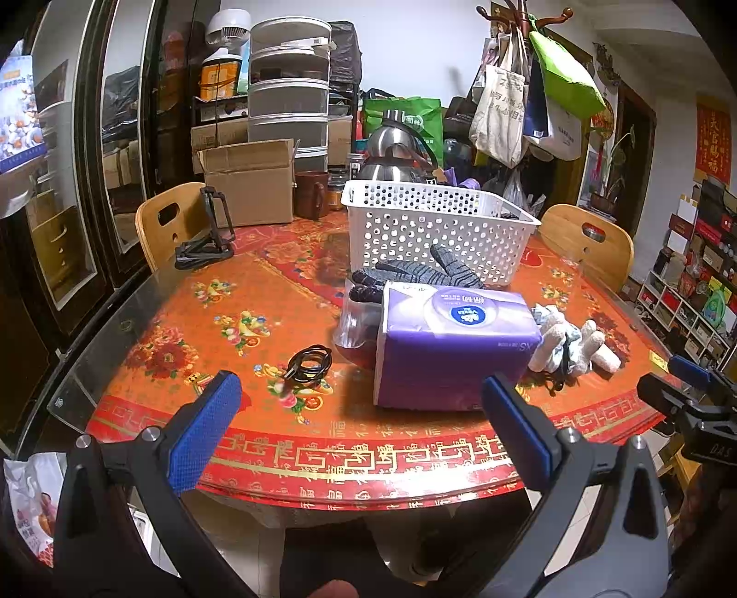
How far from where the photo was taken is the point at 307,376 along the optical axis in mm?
266

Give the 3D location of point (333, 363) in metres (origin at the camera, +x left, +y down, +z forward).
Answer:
(0.028, 0.077, 0.291)

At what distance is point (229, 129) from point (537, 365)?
129.8 centimetres

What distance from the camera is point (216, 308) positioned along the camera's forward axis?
1.173 ft

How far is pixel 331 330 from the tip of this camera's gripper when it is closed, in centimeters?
20.9

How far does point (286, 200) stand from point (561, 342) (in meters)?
0.601

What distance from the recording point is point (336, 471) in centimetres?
18.9

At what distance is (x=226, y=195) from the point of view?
58.1 cm

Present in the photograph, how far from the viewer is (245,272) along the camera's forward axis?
17.61 inches

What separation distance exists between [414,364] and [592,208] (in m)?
2.476

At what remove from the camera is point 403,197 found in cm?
53.6

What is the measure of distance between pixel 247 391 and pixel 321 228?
1.463 feet

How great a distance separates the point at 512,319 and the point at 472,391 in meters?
0.067

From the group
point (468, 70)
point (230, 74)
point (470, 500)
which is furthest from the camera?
point (468, 70)

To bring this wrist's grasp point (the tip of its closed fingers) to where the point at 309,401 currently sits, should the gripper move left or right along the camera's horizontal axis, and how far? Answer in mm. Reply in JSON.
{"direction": "left", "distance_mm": 47}

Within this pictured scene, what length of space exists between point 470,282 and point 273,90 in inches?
26.76

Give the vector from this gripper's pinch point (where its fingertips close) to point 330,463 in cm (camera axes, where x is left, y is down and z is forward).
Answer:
(2.4, 10.2, 6.3)

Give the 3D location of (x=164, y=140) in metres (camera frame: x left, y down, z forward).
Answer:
(0.871, -0.669, 0.897)

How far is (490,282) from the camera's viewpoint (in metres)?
0.419

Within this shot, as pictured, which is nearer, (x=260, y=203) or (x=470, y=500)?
(x=470, y=500)

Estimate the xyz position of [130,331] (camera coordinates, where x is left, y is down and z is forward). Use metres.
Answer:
(0.323, 0.058, 0.297)

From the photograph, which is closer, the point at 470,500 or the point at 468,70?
the point at 470,500

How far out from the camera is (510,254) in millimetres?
388

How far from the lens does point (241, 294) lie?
390mm

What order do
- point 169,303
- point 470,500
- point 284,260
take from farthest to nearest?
point 284,260 > point 169,303 > point 470,500

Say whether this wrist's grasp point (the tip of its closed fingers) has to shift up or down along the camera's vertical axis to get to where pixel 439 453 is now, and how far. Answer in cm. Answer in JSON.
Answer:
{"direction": "down", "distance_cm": 10.1}

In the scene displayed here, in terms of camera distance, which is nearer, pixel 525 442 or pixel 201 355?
pixel 525 442
